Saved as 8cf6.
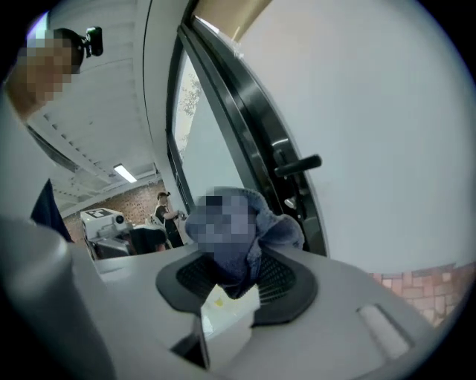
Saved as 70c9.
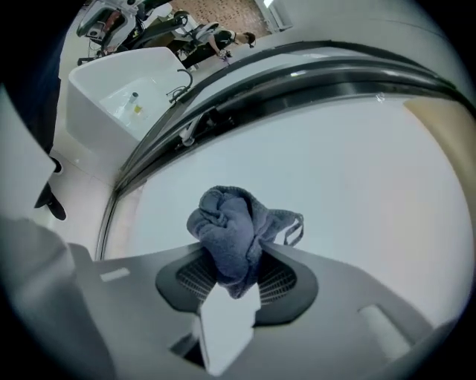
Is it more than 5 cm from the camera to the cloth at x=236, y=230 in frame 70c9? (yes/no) Yes
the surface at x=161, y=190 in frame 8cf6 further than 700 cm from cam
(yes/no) No
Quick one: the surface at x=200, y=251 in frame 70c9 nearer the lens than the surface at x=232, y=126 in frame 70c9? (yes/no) Yes
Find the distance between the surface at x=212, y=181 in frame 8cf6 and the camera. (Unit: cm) The surface at x=212, y=181 in frame 8cf6 is at a depth of 87.0 cm.
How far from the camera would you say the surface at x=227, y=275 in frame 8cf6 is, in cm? Along the camera's viewing axis, the surface at x=227, y=275 in frame 8cf6 is 8.2 cm out.
